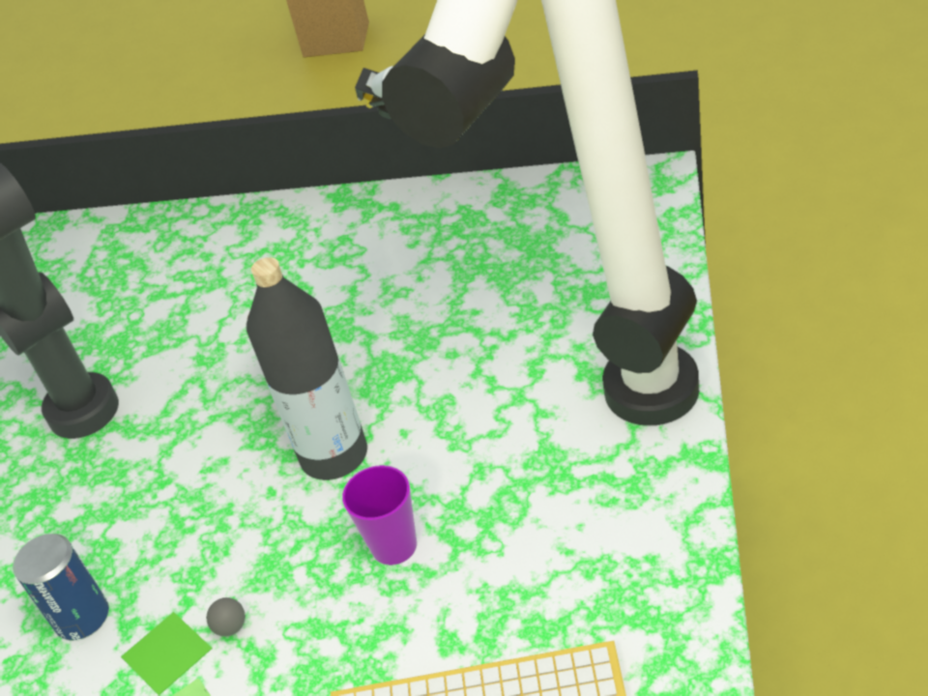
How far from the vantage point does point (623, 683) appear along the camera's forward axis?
127.0 centimetres

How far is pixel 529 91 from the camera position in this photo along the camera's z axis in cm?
183.9

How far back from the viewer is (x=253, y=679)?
1.361 m

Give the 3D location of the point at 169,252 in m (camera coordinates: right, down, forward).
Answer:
(-0.447, -0.145, 1.919)

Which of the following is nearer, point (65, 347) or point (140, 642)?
point (140, 642)

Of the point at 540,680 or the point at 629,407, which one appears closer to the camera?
the point at 540,680

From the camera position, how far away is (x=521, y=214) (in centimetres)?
184.4

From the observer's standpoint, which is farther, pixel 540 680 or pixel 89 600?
pixel 89 600

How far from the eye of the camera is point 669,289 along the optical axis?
1.434m

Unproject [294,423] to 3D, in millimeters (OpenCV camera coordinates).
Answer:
(-198, 89, 1476)

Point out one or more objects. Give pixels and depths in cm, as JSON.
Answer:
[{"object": "bottle", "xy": [304, 375], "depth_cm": 141.7}, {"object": "tile", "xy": [166, 652], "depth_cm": 140.0}]

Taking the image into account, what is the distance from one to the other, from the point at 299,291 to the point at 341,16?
241.5cm

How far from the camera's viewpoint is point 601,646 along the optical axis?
130.3 centimetres

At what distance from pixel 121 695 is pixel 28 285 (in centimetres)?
48.4

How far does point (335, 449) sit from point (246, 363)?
270mm

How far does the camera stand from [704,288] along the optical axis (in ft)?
5.483

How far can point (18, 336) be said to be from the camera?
1.532 metres

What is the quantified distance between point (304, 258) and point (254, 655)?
0.666 m
